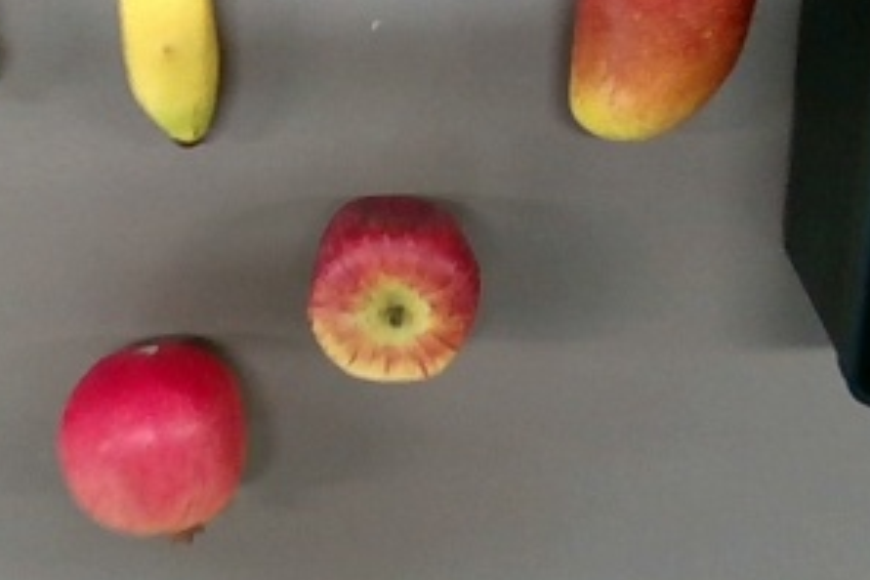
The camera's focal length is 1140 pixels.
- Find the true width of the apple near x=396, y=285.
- 6 cm
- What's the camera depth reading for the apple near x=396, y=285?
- 42 cm
